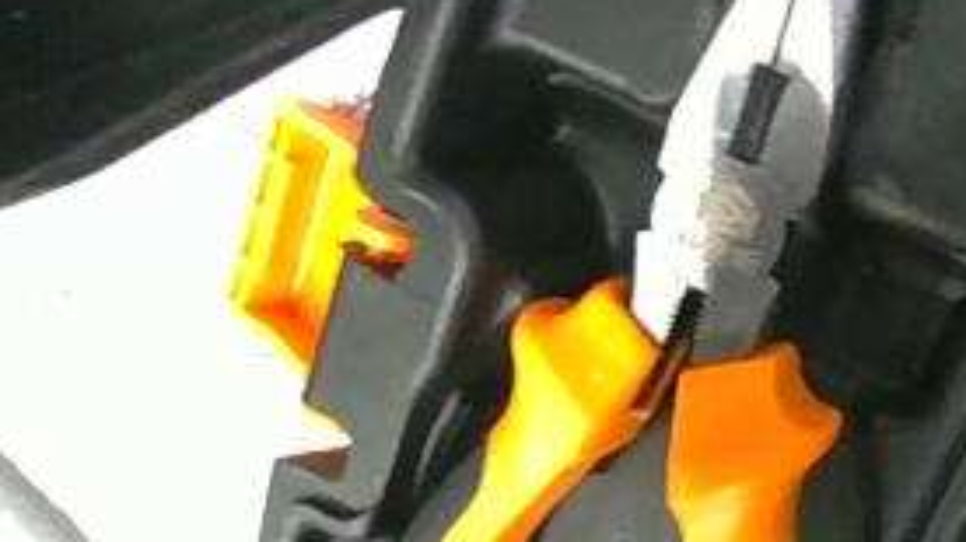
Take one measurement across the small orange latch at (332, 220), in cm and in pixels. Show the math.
Physical size: about 4.0 cm
Opposite edges: (297, 363), (359, 116)
Size in the image = sqrt((359 - 297)^2 + (363 - 116)^2) = 255 px
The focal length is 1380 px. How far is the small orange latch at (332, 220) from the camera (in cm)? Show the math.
Distance from the camera = focal length * physical size / size in the image = 1380 * 4.0 / 255 = 21.6 cm
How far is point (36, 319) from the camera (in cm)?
25.1
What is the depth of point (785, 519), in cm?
17.4
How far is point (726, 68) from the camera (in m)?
0.156
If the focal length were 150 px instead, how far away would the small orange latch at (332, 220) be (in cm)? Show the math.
Distance from the camera = focal length * physical size / size in the image = 150 * 4.0 / 255 = 2.4 cm
